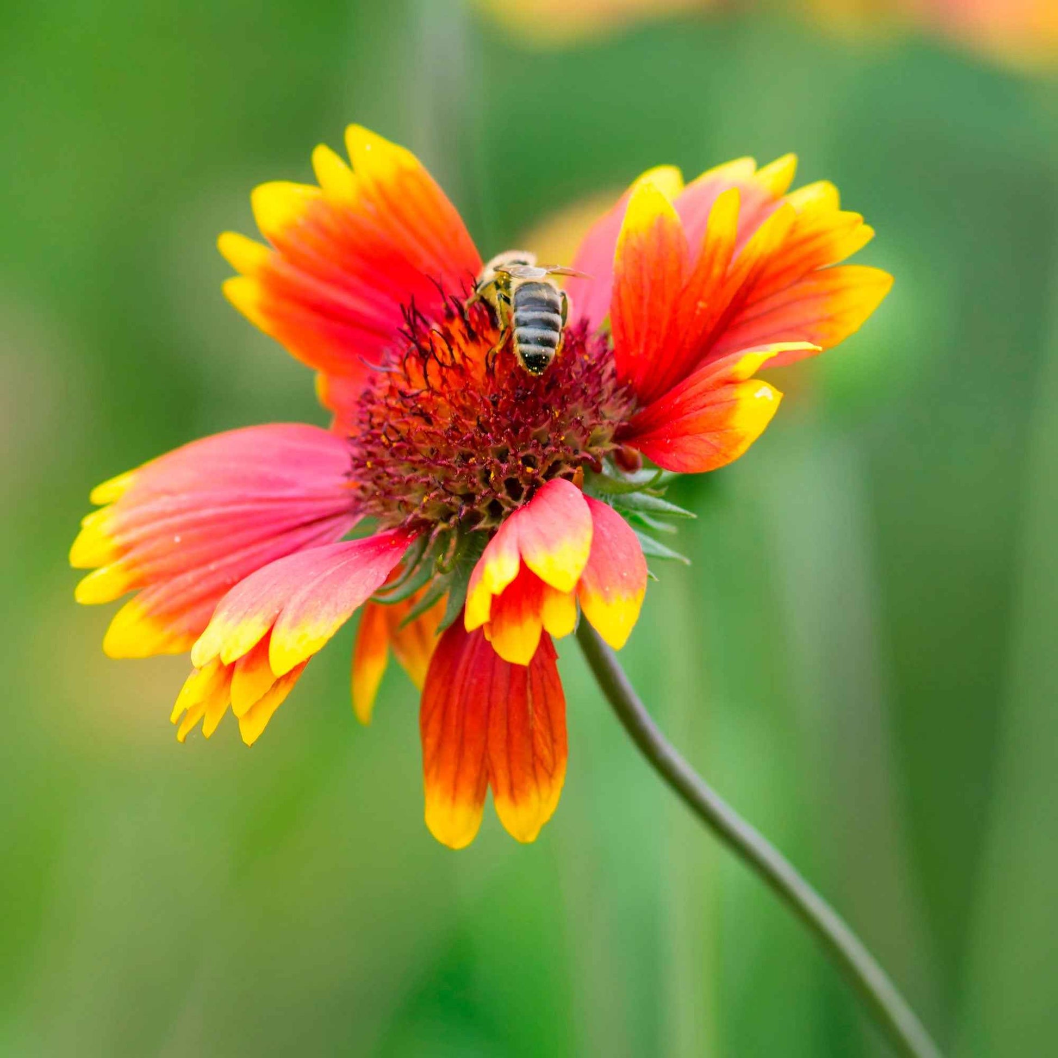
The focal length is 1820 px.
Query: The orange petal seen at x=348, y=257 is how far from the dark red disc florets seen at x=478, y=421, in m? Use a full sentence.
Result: The direct distance between the dark red disc florets seen at x=478, y=421 and the orange petal seen at x=348, y=257 works out to 0.027 m.
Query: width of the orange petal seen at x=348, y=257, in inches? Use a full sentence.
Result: Side to side, the width of the orange petal seen at x=348, y=257 is about 0.8 in.
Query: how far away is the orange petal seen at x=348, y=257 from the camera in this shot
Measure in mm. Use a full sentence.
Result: Seen from the camera, the orange petal seen at x=348, y=257 lies at a depth of 187 mm.
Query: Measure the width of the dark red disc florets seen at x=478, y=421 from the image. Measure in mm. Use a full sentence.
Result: A grasp on the dark red disc florets seen at x=478, y=421 requires a jaw opening of about 26 mm.
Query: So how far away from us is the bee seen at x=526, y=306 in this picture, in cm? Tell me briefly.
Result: The depth of the bee seen at x=526, y=306 is 16.6 cm.
